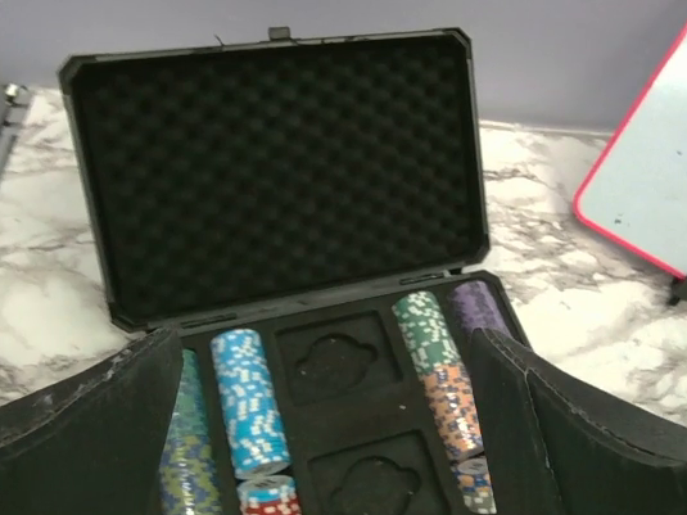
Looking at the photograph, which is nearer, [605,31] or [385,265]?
[385,265]

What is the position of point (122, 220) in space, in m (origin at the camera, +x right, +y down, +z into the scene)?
(-0.174, -0.029, 0.442)

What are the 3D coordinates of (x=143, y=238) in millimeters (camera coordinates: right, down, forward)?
(-160, -15, 448)

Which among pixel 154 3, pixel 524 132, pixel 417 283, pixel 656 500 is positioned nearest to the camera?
pixel 656 500

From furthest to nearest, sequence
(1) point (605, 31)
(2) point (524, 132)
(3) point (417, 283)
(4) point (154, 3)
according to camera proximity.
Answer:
(2) point (524, 132), (1) point (605, 31), (4) point (154, 3), (3) point (417, 283)

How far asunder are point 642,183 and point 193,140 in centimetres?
45.4

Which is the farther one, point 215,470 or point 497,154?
point 497,154

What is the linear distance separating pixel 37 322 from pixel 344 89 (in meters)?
0.335

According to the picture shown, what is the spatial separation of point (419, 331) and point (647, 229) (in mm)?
303

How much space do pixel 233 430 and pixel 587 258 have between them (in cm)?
42.1

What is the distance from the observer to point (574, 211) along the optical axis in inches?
24.13

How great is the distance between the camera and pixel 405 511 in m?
0.404

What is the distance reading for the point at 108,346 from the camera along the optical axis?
1.589 ft

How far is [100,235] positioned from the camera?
0.425 meters

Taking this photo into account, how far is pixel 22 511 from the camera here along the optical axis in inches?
3.02

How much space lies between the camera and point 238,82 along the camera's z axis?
1.488 ft

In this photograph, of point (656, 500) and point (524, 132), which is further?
point (524, 132)

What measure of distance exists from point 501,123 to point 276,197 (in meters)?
0.360

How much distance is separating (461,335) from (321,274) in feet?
0.433

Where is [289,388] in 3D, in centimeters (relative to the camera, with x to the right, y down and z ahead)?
(-4.3, 10.4, 43.9)

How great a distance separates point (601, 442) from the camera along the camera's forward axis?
2.92 inches

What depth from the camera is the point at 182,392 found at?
1.327 feet

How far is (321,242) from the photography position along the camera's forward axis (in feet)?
1.612
